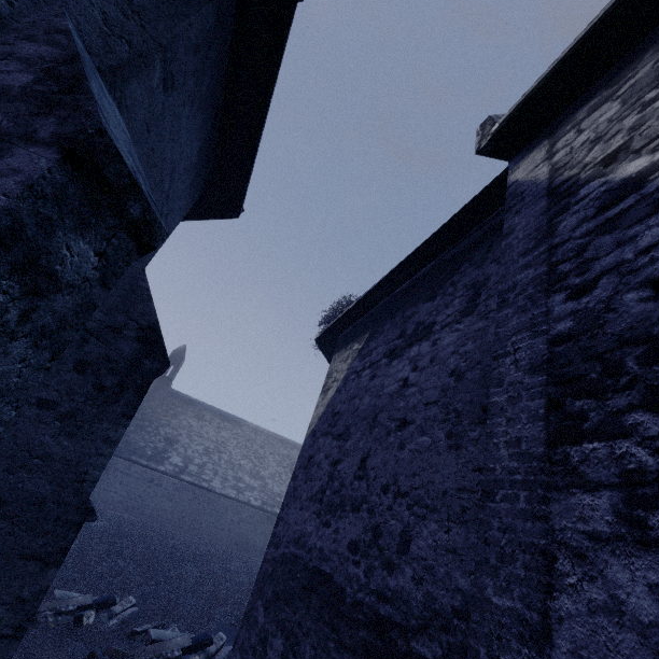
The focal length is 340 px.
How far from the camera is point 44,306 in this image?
1.57 m

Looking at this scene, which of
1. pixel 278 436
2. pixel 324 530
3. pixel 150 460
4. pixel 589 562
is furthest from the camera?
pixel 278 436

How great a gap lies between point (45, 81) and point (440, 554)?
435 cm

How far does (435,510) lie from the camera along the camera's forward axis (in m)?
3.42

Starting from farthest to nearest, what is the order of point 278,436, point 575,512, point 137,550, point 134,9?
point 278,436 > point 137,550 > point 134,9 > point 575,512

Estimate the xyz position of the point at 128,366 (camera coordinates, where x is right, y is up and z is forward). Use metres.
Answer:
(-2.56, -0.47, 4.37)

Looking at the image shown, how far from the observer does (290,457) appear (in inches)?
1222

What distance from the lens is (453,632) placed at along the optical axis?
8.88 ft

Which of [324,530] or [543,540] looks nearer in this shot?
[543,540]

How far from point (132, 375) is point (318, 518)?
352 cm

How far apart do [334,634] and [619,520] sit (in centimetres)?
376

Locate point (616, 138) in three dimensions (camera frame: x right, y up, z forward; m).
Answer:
(2.11, 1.40, 2.55)

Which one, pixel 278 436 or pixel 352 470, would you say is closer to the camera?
pixel 352 470

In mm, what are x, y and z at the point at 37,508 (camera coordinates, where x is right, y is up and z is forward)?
(-3060, -1876, 3582)

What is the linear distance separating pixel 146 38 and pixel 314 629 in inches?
250

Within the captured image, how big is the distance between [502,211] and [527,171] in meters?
1.42

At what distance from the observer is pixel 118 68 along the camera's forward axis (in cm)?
260

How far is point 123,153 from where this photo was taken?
71.0 inches

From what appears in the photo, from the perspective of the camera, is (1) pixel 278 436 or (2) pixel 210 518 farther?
(1) pixel 278 436

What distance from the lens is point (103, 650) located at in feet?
17.2

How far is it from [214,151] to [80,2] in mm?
3227

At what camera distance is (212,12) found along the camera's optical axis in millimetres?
3438

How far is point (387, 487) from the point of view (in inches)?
168
